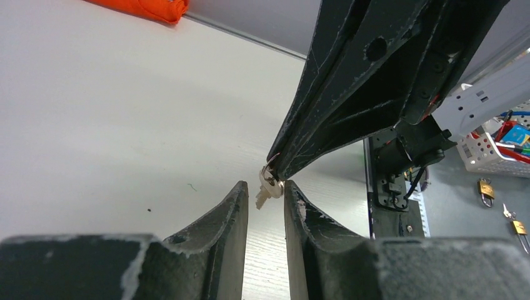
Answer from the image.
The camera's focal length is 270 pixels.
Question: In which direction and by how much should the end effector translate sideways to align with the small silver key at column 267, row 189 in cm?
Answer: 0.1 to the right

Question: How far is the small silver key at column 267, row 189 from me, looking through this camera in cm? Leave out the unit.
Answer: 15.8

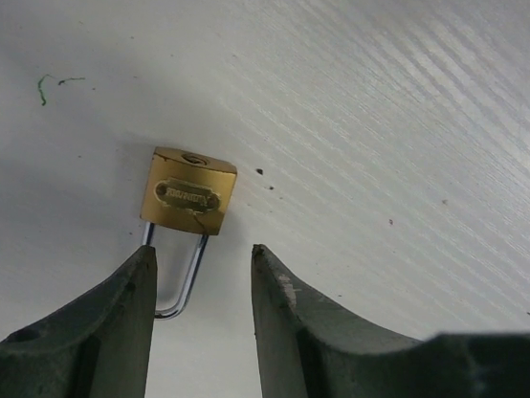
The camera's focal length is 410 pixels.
Question: In which direction and by how much should the end effector translate sideways to align with the keyhole at column 190, row 158 in cm?
Answer: 0.4 to the left

Question: How far is the keyhole at column 190, row 158 from me, looking through this camera in cm? Leave out the unit.
Answer: 14.7

